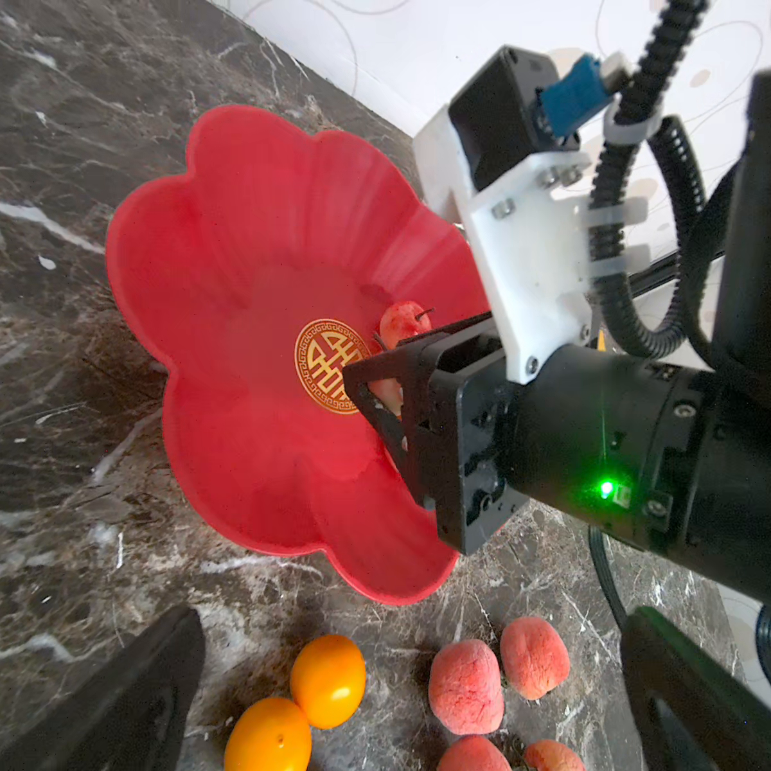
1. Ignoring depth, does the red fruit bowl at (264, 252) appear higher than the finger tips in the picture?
Yes
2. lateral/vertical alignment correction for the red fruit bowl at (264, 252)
Left: 84 millimeters, up: 39 millimeters
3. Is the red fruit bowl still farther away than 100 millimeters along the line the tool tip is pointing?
Yes
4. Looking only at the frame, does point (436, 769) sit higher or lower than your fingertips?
Lower
